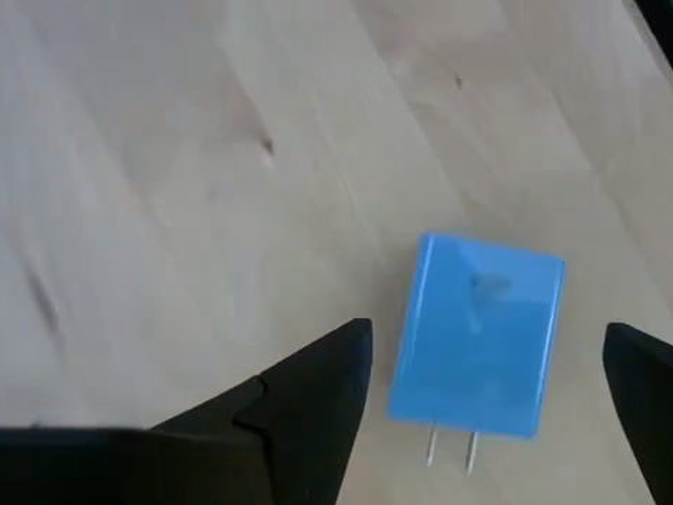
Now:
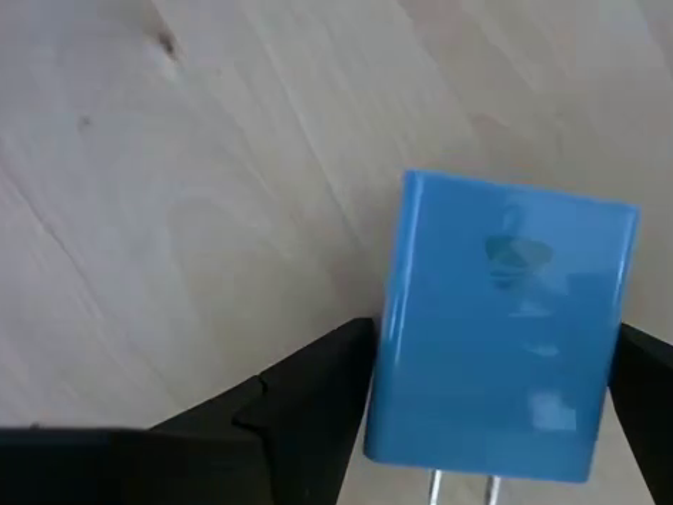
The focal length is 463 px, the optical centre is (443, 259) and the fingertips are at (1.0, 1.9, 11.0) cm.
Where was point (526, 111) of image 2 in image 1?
[497, 194]
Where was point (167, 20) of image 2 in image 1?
[269, 131]
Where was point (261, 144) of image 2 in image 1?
[324, 212]
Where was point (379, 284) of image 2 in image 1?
[399, 307]
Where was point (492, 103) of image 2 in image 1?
[475, 188]
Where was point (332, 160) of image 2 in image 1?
[372, 224]
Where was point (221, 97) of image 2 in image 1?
[300, 180]
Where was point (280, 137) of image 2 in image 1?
[337, 208]
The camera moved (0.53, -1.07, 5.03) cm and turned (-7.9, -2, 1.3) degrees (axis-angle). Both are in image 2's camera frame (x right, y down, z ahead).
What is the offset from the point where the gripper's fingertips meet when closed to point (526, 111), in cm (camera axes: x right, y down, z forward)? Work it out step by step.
Match in image 1: (497, 194)
Lens distortion: small, but the parallax is too slight for a reliable depth
Depth ≈ 10.6 cm
Right of the camera = (x − centre x) × depth ÷ focal length = (526 − 443) × 10.6 ÷ 463 = 1.9 cm
Down from the camera = (y − centre y) × depth ÷ focal length = (111 − 259) × 10.6 ÷ 463 = -3.4 cm
From the fingertips = (right, down, depth) − fingertips = (1.9, -3.4, 10.6) − (1.0, 1.9, 11.0) = (0.9, -5.3, -0.4) cm
Between the fingers? no
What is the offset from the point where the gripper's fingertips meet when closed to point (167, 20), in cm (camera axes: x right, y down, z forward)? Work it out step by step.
Match in image 1: (269, 131)
Lens distortion: small
Corrected for the turn = (269, 131) rotated by (7.9, 2, -1.3) degrees = (276, 65)
Disparity in x = 276 − 167 = 109 px
Pixels from centre = 276 − 443 = -167 px
Depth = (focal length × move right − pixels from centre × move ahead) ÷ disparity = (463 × 0.53 − (-167) × 5.03) ÷ 109 = (245.39 − (-840.01)) ÷ 109 = 1085.4 ÷ 109 = 10.0 cm
Right of the camera = (x − centre x) × depth ÷ focal length = (167 − 443) × 10.0 ÷ 463 = -6.0 cm
Down from the camera = (y − centre y) × depth ÷ focal length = (20 − 259) × 10.0 ÷ 463 = -5.2 cm
From the fingertips = (right, down, depth) − fingertips = (-6.0, -5.2, 10.0) − (1.0, 1.9, 11.0) = (-7.0, -7.1, -1.0) cm
Between the fingers? no
